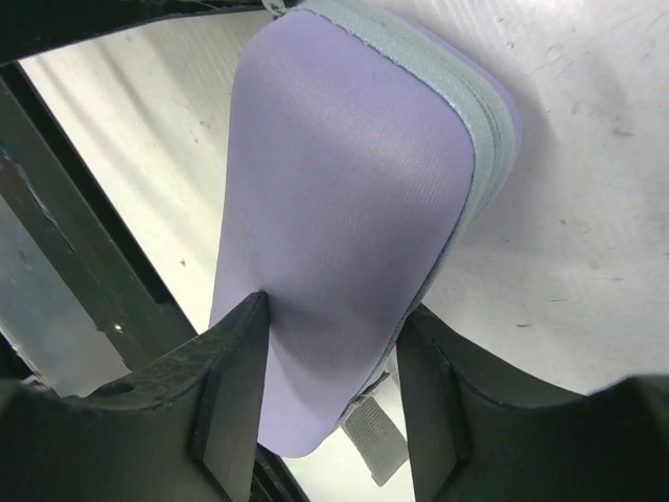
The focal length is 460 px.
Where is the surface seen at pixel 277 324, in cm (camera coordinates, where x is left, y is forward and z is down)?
(1.8, 14.2, 2.3)

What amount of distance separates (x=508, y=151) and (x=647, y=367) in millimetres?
85

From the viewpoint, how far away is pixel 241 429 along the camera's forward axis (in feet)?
0.348

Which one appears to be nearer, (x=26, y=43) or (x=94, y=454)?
(x=94, y=454)

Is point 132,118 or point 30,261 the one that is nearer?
point 132,118

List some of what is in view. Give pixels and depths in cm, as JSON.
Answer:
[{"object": "case", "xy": [341, 188], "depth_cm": 10.1}]

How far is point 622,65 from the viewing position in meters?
0.103

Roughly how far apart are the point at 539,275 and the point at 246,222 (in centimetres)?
9.3

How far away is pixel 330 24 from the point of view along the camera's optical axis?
0.097 meters

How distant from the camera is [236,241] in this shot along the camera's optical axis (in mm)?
138

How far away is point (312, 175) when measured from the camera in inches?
4.12

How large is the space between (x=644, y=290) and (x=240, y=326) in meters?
0.112

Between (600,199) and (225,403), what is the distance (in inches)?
4.25

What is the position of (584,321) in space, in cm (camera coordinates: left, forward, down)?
(-7.9, 14.2, 2.2)

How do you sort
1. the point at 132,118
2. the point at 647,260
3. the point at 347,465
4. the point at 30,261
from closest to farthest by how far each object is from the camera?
the point at 647,260 < the point at 132,118 < the point at 347,465 < the point at 30,261

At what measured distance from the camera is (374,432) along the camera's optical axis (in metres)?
0.212

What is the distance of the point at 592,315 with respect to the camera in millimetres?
139

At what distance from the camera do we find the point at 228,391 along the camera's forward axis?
9.1 cm
